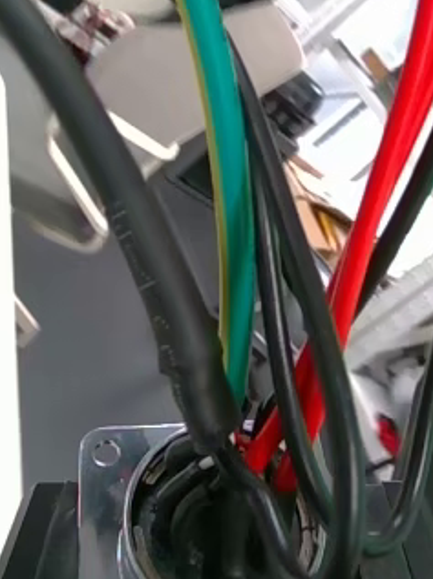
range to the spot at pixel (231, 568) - 9.8 centimetres.
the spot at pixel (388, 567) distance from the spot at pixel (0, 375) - 54.4 centimetres.
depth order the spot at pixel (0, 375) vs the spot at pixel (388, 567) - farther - The spot at pixel (0, 375).
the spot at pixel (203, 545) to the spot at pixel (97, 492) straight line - 1.6 centimetres.
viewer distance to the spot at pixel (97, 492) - 10.4 centimetres.
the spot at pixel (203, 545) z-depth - 9.9 centimetres.
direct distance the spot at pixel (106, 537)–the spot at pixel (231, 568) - 1.7 centimetres.
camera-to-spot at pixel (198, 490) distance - 10.1 centimetres.
